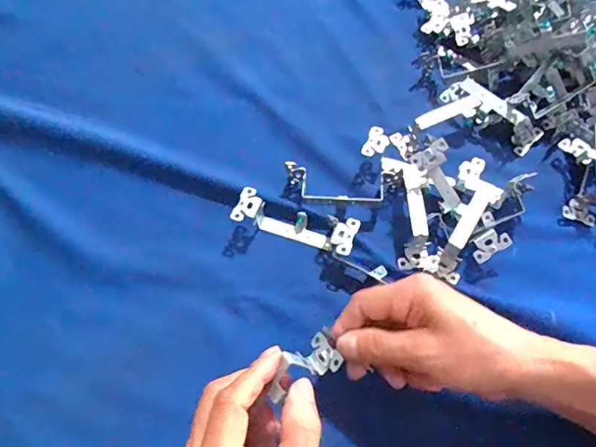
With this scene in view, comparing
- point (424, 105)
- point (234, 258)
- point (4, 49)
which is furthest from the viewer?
point (4, 49)

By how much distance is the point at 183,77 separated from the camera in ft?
1.626

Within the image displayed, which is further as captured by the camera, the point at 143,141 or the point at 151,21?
the point at 151,21

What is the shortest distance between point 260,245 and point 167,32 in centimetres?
28.6

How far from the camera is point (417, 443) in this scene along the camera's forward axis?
33.9 cm

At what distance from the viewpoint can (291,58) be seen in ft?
1.628

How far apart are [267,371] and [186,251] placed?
0.159m

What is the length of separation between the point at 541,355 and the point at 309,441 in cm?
15.6

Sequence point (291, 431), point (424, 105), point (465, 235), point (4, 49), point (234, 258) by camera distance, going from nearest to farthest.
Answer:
point (291, 431), point (465, 235), point (234, 258), point (424, 105), point (4, 49)

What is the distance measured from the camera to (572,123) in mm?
405

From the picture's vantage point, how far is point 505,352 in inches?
10.85

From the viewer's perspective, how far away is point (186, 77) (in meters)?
0.496

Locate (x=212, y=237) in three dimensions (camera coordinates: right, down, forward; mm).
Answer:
(-75, 13, 411)

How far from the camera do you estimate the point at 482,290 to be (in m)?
0.367

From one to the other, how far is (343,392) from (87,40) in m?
0.466

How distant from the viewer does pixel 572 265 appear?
0.376 meters

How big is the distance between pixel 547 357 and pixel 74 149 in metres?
0.439

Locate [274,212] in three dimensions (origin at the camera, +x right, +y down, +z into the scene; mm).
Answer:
(-20, -10, 415)

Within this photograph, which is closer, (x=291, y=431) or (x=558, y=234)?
(x=291, y=431)

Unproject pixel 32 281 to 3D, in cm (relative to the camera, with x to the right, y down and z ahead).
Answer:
(-22.0, 4.8, 39.9)

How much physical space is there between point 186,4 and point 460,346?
19.04 inches

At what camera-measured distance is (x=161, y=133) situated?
461 mm
